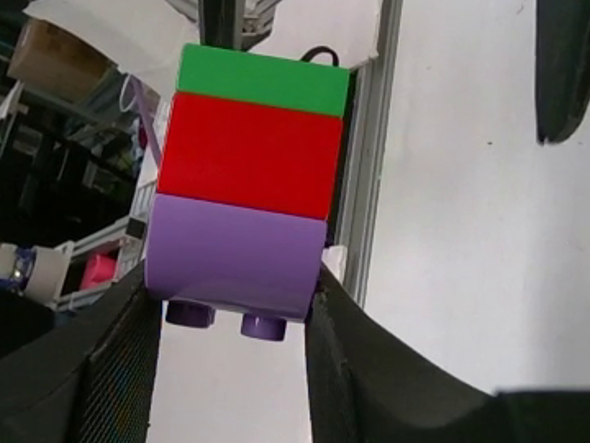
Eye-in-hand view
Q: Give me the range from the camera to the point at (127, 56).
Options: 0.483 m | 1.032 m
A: 0.483 m
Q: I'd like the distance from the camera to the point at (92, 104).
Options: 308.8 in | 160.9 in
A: 160.9 in
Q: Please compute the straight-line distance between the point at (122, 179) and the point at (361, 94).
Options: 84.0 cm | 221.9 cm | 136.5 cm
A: 221.9 cm
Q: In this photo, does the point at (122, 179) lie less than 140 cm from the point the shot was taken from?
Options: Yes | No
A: No
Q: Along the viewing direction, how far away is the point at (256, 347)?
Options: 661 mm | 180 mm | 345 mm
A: 661 mm
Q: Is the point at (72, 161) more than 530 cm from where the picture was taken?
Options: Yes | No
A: No
